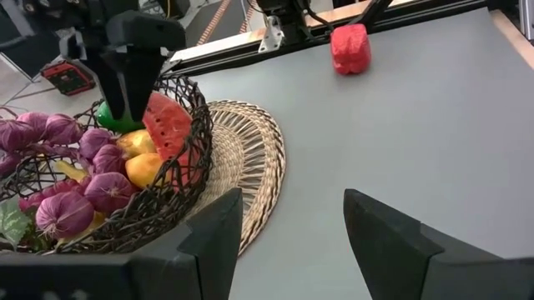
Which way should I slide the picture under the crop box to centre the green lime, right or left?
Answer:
right
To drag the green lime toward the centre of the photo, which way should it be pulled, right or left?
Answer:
right
